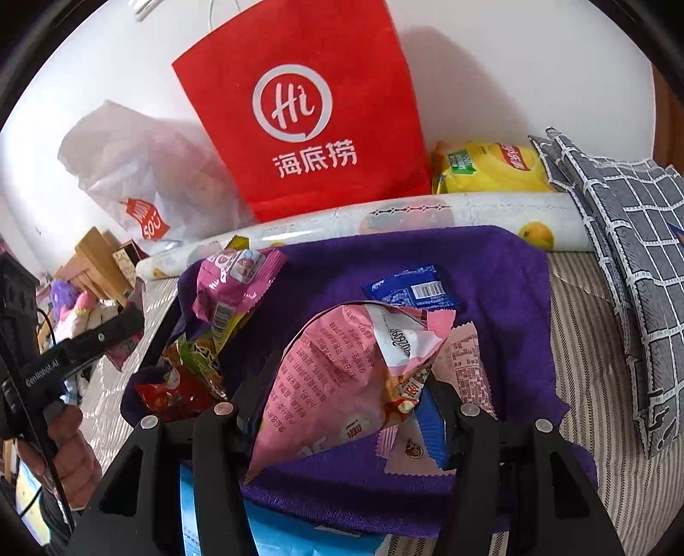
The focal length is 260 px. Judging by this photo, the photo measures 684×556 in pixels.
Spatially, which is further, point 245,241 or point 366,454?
point 245,241

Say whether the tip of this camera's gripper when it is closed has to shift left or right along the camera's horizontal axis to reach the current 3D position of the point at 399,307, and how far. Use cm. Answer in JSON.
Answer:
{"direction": "right", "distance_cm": 2.0}

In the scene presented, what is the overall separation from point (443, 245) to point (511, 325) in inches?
3.33

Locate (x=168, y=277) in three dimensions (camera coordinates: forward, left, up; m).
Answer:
(0.364, 0.297, 0.023)

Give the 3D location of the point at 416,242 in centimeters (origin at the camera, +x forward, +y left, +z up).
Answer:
(20.6, -5.6, 4.0)

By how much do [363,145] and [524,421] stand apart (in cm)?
24.7

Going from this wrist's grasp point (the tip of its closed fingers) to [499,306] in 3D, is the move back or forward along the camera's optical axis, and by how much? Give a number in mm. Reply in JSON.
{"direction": "forward", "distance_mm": 32}

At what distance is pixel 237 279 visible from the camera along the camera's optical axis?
0.198 m

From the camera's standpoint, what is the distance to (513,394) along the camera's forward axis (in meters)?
0.116

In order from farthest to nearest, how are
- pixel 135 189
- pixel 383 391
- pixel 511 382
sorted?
pixel 135 189 → pixel 511 382 → pixel 383 391

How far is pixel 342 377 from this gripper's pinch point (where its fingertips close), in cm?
4.4

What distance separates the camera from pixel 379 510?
0.357 feet

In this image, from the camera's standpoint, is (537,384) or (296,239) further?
(296,239)

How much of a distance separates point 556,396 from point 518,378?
1.09 inches

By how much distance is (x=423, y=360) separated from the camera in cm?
8.7

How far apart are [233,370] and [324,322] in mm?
155

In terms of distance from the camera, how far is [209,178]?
11.96 inches

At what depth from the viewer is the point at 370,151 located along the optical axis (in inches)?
8.76

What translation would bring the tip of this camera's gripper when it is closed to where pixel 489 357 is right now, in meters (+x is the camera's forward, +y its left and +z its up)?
(0.018, -0.090, -0.006)

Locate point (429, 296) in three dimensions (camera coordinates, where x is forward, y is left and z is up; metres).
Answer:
(0.186, -0.060, -0.004)

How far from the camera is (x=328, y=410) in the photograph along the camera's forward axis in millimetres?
80

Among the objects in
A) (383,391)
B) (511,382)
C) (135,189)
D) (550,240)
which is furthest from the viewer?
(135,189)

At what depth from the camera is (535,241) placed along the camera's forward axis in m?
0.183

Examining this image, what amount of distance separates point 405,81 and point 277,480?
1.022 ft

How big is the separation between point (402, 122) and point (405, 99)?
0.022m

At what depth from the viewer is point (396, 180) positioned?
241 millimetres

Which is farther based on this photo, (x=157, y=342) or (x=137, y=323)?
(x=157, y=342)
